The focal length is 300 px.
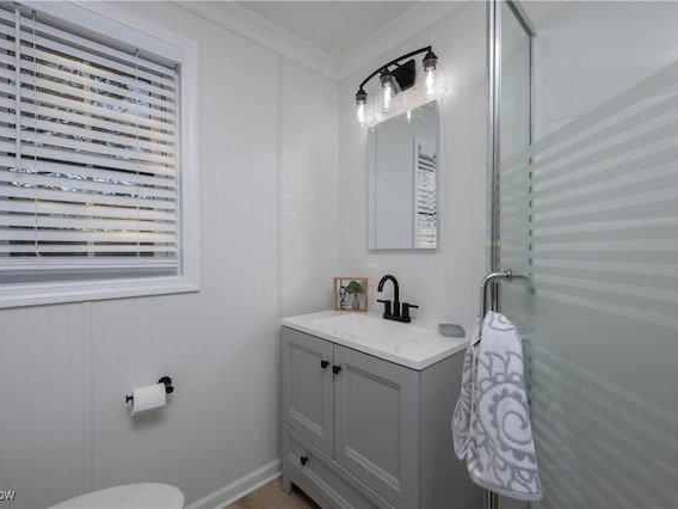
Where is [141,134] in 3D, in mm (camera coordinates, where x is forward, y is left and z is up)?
(1232, 827, 501)

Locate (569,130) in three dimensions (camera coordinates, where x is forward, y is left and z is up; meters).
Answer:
(0.64, -0.48, 0.26)

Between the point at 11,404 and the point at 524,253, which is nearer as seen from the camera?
the point at 524,253

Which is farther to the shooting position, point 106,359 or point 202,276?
point 202,276

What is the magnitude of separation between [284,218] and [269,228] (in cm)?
12

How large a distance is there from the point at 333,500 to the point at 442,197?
143 centimetres

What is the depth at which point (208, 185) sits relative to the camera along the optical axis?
1.40m

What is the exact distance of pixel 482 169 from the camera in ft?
4.32

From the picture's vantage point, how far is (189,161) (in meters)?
1.34

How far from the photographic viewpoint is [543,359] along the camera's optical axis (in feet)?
2.38

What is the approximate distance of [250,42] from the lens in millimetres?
1544

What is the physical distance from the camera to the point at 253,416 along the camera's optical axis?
61.2 inches

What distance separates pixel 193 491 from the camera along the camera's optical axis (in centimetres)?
135

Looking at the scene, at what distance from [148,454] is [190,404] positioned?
0.75 ft

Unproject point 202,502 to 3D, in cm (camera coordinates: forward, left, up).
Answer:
(136, 63, -114)

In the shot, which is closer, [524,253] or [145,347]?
[524,253]

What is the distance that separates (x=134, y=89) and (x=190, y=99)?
0.70ft

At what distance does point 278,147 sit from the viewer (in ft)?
5.44

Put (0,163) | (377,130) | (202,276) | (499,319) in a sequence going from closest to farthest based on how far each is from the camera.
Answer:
1. (499,319)
2. (0,163)
3. (202,276)
4. (377,130)

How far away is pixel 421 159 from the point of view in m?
1.53

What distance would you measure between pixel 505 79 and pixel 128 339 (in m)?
1.61

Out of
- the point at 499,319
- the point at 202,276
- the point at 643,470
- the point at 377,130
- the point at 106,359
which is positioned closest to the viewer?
the point at 643,470

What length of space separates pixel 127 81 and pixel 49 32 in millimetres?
246
